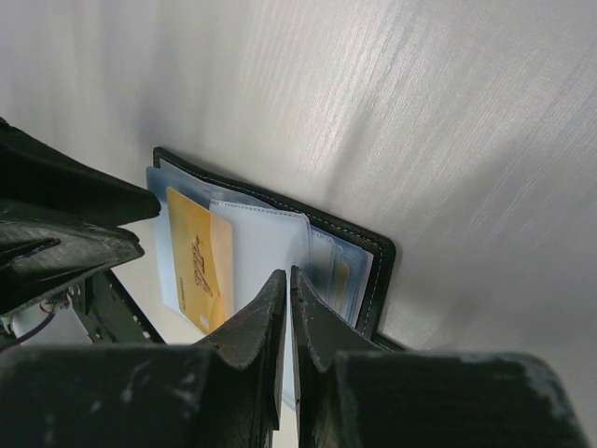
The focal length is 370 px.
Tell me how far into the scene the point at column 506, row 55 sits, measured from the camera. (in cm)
~9.3 centimeters
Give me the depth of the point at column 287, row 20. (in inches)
~5.2 inches
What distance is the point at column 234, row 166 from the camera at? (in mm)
~175 millimeters
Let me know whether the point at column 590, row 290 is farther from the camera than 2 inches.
yes
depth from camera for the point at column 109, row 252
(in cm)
~17.2 centimeters
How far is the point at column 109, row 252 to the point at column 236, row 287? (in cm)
~6.2 centimeters
